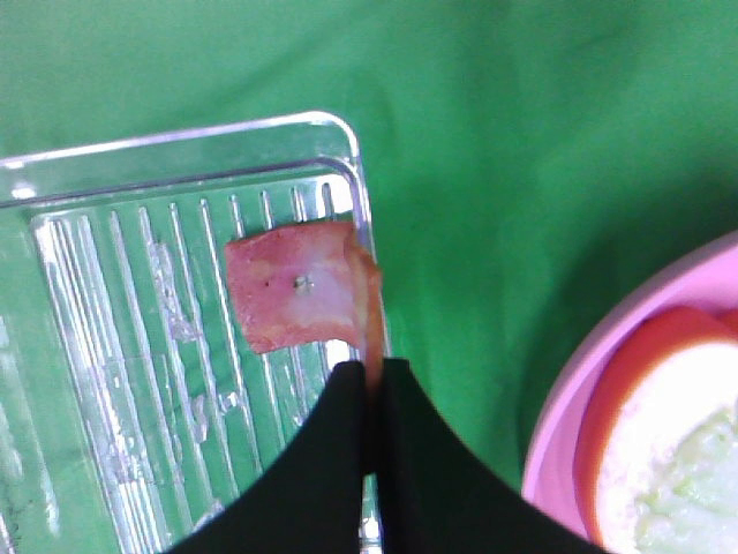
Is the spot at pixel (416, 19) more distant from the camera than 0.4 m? Nope
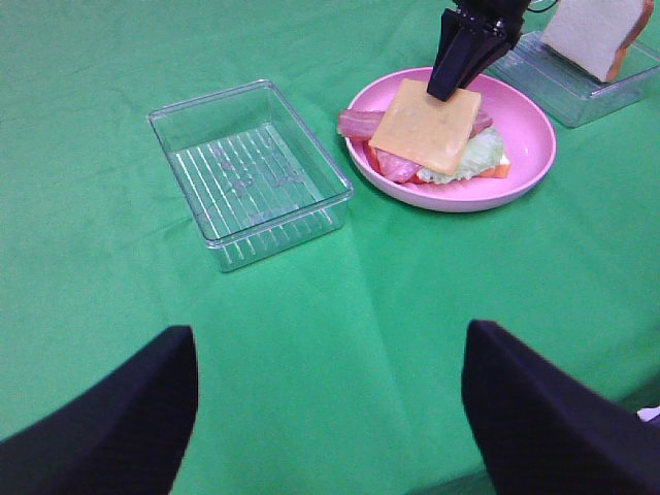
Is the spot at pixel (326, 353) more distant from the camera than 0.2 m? Yep
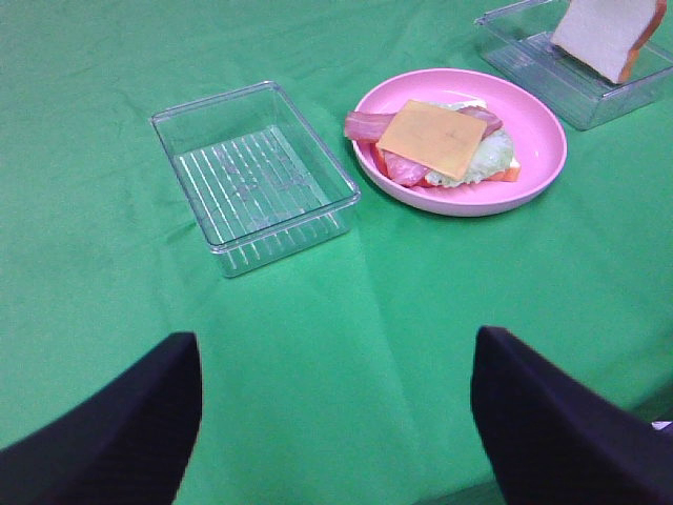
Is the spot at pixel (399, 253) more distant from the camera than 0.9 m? Nope
